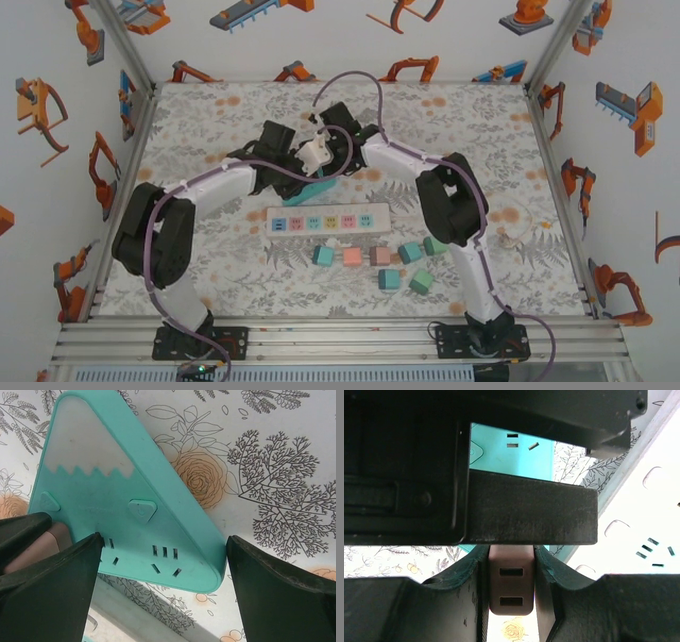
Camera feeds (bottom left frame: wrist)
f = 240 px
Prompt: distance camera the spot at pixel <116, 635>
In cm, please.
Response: 18.2 centimeters

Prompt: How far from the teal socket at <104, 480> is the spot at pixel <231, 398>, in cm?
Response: 8.6 centimeters

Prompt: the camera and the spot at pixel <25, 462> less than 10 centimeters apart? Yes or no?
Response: no

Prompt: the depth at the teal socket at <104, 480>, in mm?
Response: 124 millimeters

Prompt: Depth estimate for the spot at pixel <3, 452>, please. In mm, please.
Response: 201 millimeters

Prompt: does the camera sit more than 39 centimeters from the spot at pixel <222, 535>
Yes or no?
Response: no

